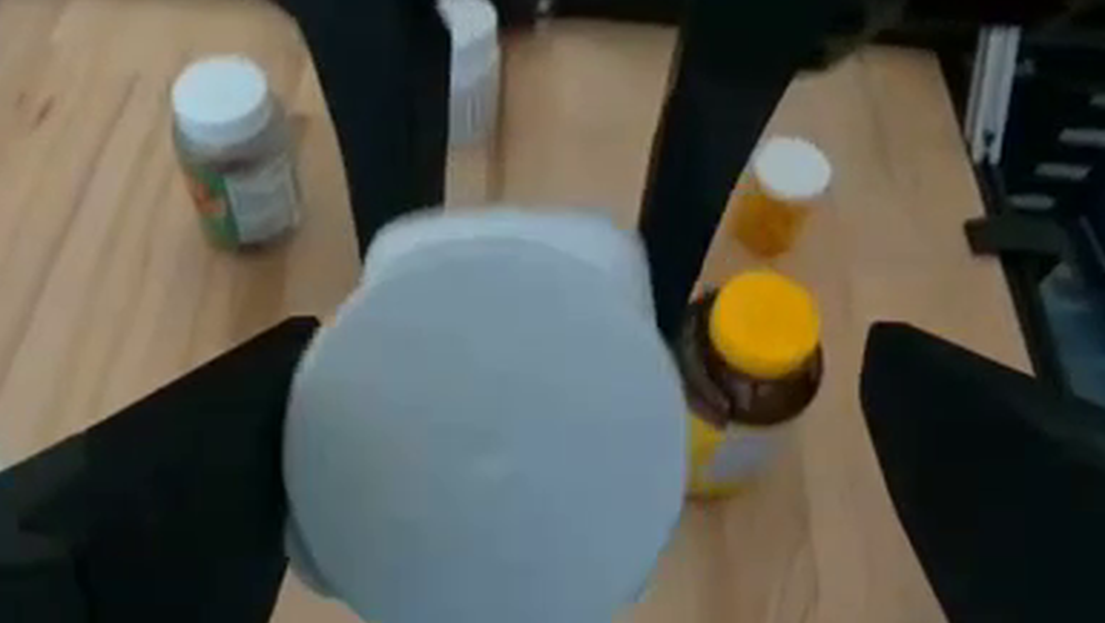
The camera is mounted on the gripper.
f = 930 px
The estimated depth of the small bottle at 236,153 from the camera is 49.9 cm.
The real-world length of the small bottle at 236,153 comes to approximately 11.4 cm.
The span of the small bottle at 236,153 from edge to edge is 5.8 cm.
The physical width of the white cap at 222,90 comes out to 5.0 cm.
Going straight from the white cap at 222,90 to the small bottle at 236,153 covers 3.4 cm.
